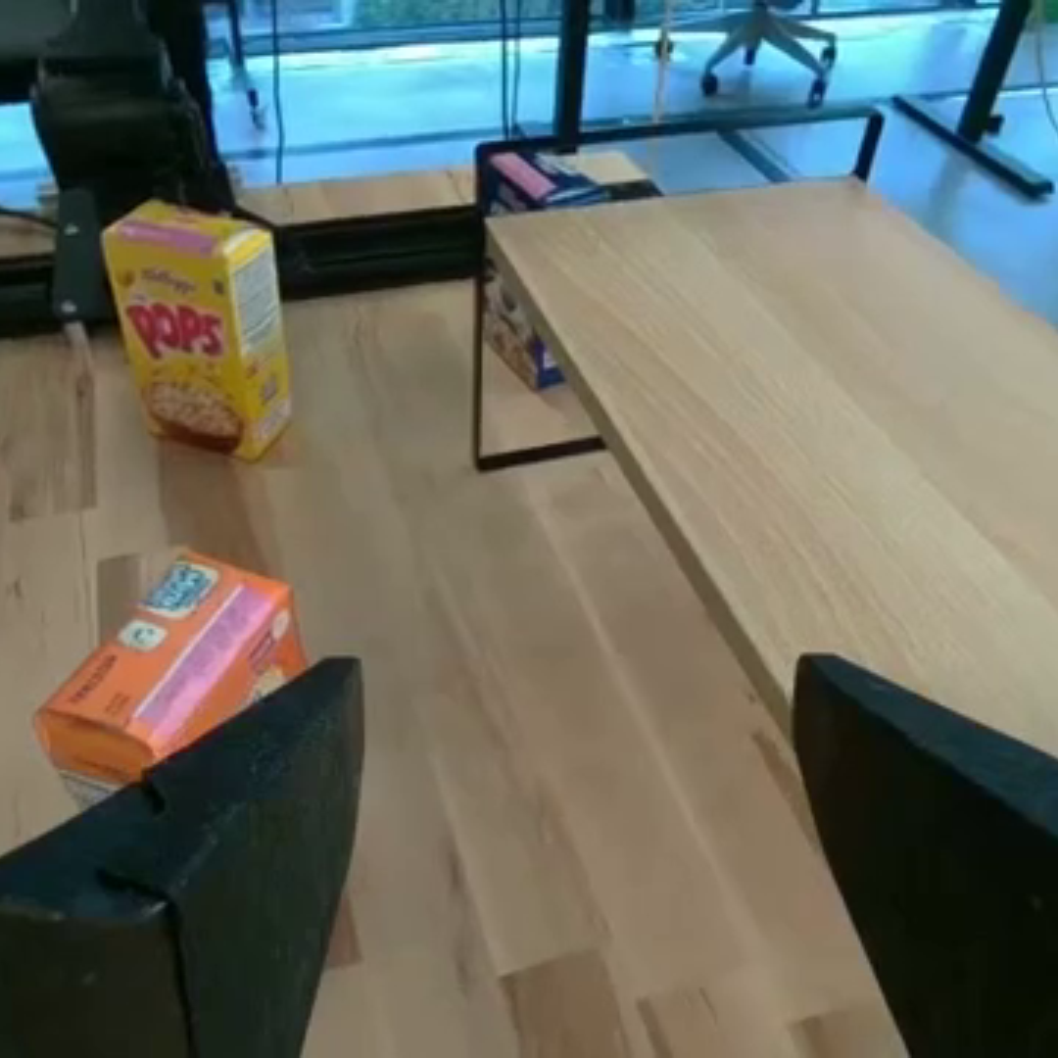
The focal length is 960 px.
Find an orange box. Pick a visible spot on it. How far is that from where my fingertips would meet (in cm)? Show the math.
Where the fingertips would meet: pixel (591, 690), depth ≈ 10.9 cm
Orange box: pixel (204, 650), depth ≈ 27.9 cm
Ahead = object depth − fingertip depth = 27.9 − 10.9 = 17.0 cm
Right of the fingertips ≈ -9.7 cm
Down from the fingertips ≈ 1.7 cm
Distance = √(ahead² + right² + down²) = √(17.0² + (-9.7)² + 1.7²) = 19.6 cm
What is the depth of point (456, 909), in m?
0.353
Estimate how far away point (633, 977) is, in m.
0.337
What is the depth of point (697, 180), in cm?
283.6
